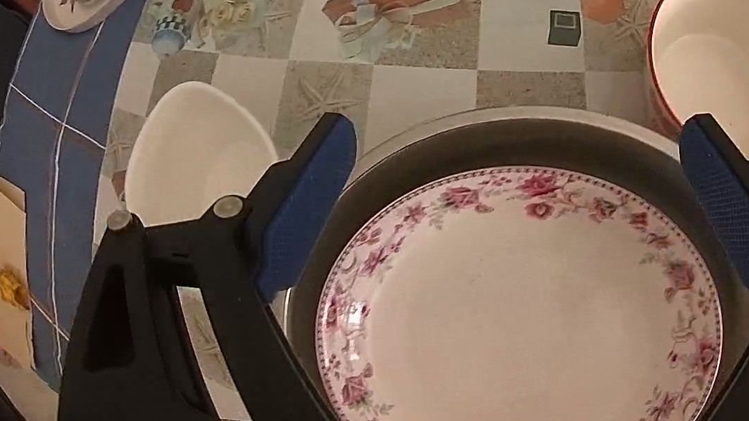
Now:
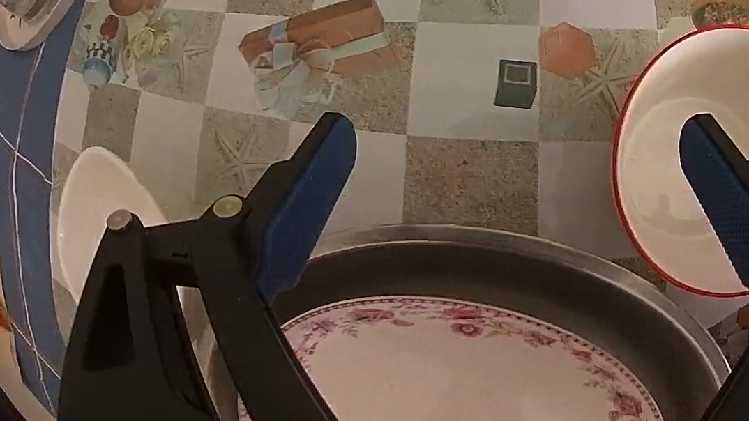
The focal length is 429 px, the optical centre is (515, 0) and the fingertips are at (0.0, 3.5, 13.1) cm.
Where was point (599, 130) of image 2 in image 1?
[632, 62]
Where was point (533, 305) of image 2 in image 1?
[597, 171]
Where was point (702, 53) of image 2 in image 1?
out of view
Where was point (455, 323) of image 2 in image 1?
[530, 204]
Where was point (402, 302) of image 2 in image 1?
[491, 174]
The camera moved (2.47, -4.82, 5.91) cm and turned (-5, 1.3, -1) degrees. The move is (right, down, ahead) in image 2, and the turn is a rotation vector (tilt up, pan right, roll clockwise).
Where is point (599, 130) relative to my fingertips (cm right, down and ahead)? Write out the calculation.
Same point in image 1: (632, 62)
Lens distortion: small
With the camera's turn undone = (632, 62) rotated by (5, -1.3, 1) degrees = (620, 26)
Disparity in y = 26 - 130 = -104 px
Pixels from centre = 26 - 0 = 26 px
Depth = (focal length * move down - pixels from centre * move ahead) / disparity = (429 * (-4.82) - 26 * 5.91) / (-104) = (-2067.78 - 153.66) / (-104) = -2221.44 / (-104) = 21.4 cm
Right of the camera: about 4.4 cm
Down from the camera: about 6.8 cm
Offset = (right, down, depth) - fingertips = (4.4, 6.8, 21.4) - (0.0, 3.5, 13.1) = (4.4, 3.3, 8.3) cm
Between the fingers? no
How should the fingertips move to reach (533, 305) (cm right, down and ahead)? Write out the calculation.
Same point in image 1: (597, 171)
Lens distortion: too large to triangulate
Estimated depth: about 12.6 cm
Right of the camera: about 0.6 cm
Down from the camera: about 11.0 cm
Offset = (right, down, depth) - fingertips = (0.6, 11.0, 12.6) - (0.0, 3.5, 13.1) = (0.6, 7.5, -0.5) cm
Between the fingers? no
